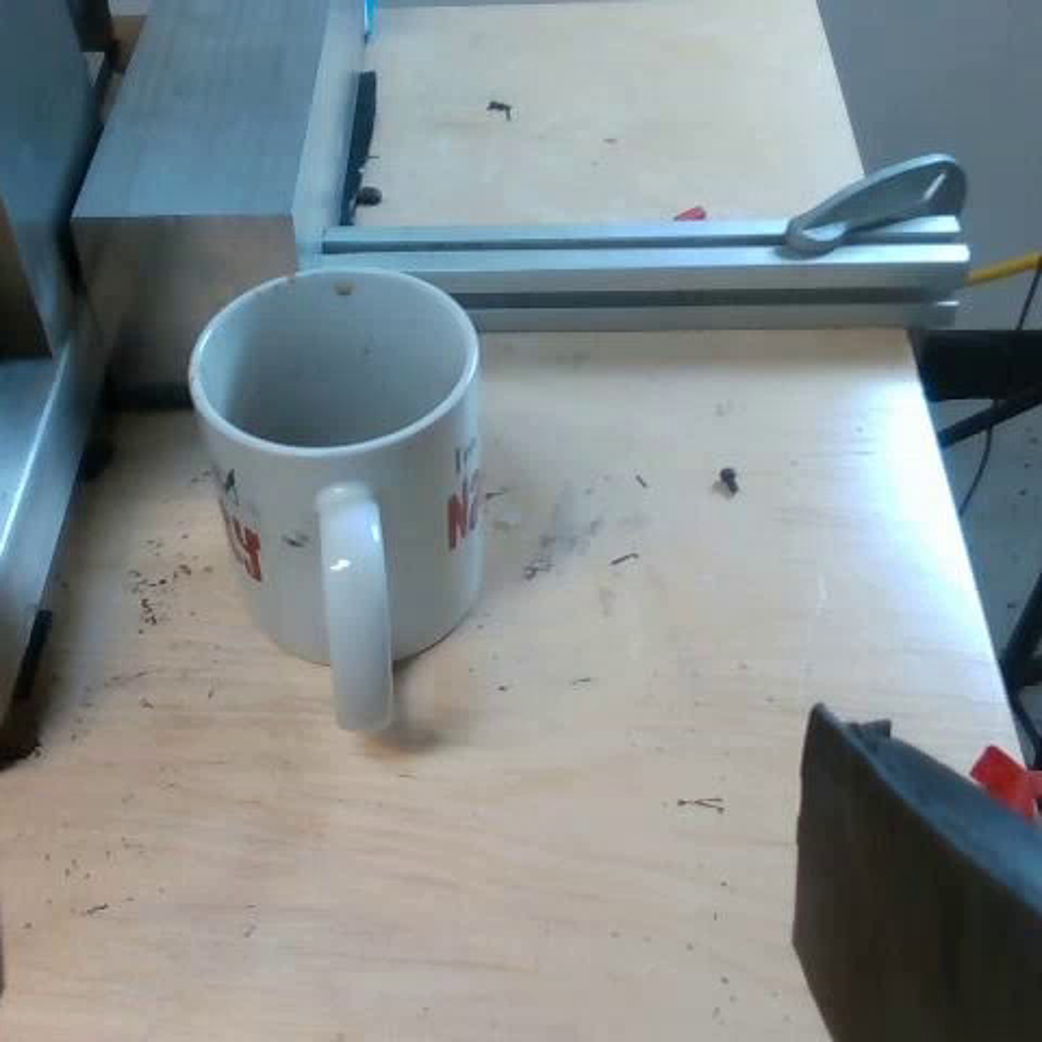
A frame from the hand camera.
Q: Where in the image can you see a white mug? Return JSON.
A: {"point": [339, 465]}
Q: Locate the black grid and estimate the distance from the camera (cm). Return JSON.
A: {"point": null, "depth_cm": null}
